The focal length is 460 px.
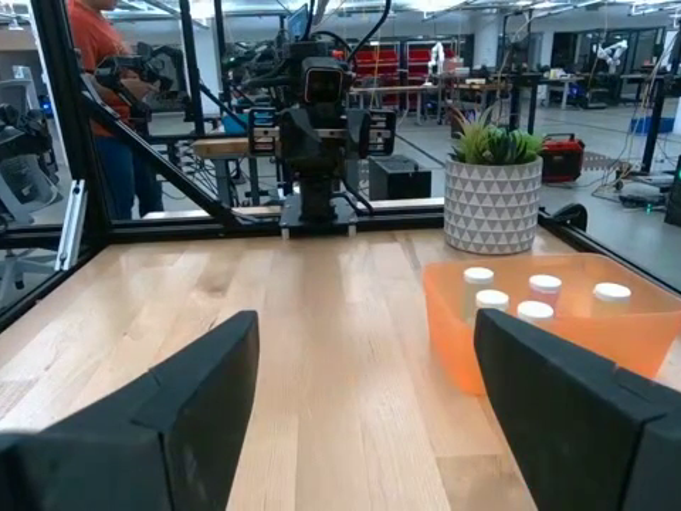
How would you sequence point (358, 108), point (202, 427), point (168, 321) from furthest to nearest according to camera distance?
1. point (358, 108)
2. point (168, 321)
3. point (202, 427)

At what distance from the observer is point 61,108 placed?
69.4cm

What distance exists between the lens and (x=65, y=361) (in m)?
0.44

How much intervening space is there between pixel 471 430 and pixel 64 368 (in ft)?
1.21

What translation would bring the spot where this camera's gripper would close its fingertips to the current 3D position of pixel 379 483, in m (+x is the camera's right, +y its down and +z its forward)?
(0.016, 0.129, 0.189)

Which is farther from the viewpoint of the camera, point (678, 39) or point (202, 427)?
point (678, 39)

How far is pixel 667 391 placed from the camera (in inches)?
2.67

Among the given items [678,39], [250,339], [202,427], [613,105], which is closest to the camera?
[202,427]

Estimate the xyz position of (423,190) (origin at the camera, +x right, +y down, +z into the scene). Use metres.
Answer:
(0.446, -0.349, 2.495)

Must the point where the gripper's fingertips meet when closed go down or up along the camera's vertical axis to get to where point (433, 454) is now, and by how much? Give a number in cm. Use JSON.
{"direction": "down", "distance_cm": 12.0}

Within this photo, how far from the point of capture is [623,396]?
2.61 inches

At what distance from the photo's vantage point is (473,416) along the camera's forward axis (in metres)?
0.35

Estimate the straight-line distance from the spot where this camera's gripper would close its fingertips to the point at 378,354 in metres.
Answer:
0.34

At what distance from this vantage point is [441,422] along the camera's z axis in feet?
1.15

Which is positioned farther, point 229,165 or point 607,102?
point 607,102

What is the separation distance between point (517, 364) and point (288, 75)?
598 mm

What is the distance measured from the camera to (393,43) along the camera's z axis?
13.344 ft

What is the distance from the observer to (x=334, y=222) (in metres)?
0.77

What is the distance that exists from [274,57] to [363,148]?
0.21 meters

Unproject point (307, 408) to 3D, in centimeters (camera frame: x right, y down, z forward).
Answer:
(-2.7, 12.2, 37.0)

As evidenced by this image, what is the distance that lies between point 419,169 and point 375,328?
2112 millimetres

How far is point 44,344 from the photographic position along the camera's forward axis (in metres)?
0.47

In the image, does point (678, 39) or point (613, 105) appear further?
point (613, 105)

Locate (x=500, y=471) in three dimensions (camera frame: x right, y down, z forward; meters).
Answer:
(0.105, 0.143, 0.304)

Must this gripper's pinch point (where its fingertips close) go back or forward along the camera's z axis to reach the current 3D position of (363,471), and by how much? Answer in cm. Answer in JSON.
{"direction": "forward", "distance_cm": 19.8}

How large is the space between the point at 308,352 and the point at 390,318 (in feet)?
0.34

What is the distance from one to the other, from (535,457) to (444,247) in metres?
0.63
